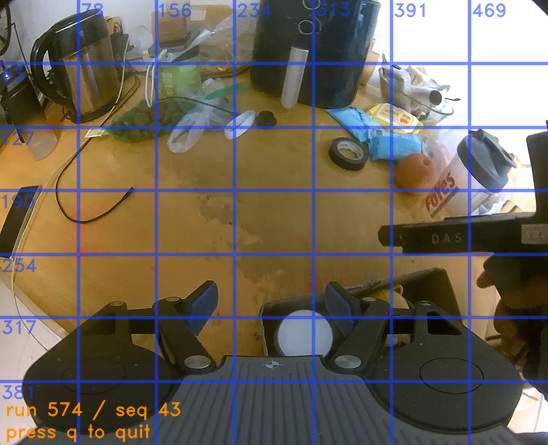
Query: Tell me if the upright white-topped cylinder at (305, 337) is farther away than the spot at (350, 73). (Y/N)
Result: N
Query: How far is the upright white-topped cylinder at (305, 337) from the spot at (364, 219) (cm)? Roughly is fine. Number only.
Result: 23
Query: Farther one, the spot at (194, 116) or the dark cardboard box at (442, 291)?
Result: spot at (194, 116)
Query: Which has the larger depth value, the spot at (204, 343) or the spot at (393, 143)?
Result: spot at (393, 143)
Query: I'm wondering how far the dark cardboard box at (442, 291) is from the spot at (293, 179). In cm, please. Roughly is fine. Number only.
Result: 28
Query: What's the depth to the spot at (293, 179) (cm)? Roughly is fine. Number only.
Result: 40
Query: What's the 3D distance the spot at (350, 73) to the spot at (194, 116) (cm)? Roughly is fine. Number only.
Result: 34
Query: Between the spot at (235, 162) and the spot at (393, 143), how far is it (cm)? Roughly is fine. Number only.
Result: 31
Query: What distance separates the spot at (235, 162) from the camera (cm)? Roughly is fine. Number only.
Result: 41
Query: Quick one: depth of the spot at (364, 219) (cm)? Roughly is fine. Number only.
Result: 38
